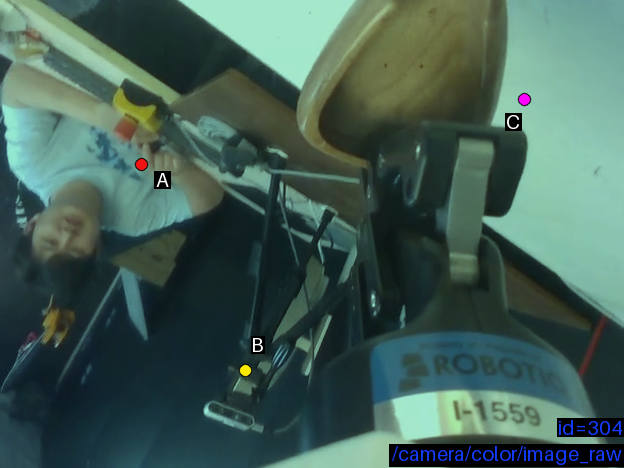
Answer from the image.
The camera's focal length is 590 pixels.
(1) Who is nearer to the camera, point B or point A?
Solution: point B
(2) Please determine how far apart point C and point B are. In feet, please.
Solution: 2.3 ft
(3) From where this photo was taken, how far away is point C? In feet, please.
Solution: 1.3 ft
